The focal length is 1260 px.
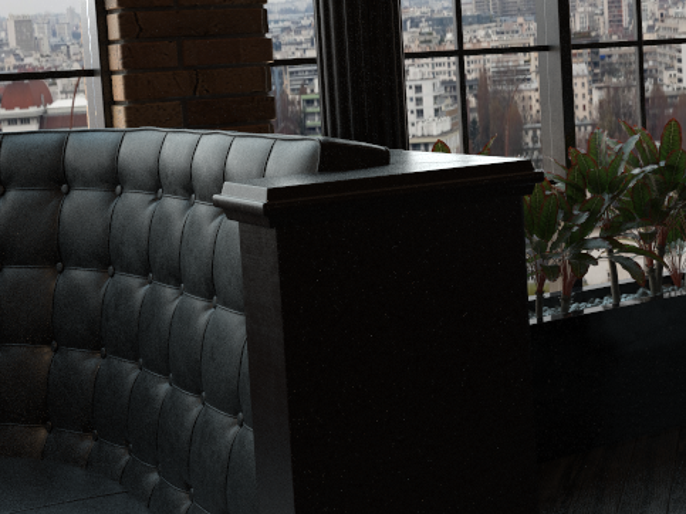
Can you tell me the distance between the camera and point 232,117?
3.87m

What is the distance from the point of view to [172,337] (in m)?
2.45

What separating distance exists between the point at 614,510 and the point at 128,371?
1.63m

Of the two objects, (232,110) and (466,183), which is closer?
(466,183)

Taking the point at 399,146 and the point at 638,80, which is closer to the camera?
the point at 399,146

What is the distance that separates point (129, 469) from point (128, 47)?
59.9 inches

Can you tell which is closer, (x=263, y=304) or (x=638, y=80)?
(x=263, y=304)

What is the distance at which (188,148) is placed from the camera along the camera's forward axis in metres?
2.48

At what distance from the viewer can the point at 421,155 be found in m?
2.19

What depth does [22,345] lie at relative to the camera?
9.52ft

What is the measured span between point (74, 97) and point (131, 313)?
4.57ft

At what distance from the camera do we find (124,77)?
370cm

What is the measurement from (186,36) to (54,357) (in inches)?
50.1

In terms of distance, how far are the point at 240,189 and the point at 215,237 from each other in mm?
461

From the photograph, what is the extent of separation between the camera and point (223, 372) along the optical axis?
87.0 inches

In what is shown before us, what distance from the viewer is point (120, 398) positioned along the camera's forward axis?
2.67 metres

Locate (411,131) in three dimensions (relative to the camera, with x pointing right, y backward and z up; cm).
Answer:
(24, -439, 44)

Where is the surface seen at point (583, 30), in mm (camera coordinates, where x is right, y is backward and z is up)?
(910, -4688, 860)

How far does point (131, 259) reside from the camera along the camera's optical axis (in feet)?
8.77

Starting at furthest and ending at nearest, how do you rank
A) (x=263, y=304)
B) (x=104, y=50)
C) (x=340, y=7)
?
(x=104, y=50)
(x=340, y=7)
(x=263, y=304)

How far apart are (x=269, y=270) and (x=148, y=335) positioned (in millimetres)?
778

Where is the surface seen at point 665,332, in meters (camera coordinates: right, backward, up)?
(1.10, -4.26, -0.26)

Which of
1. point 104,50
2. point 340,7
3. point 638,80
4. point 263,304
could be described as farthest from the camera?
point 638,80
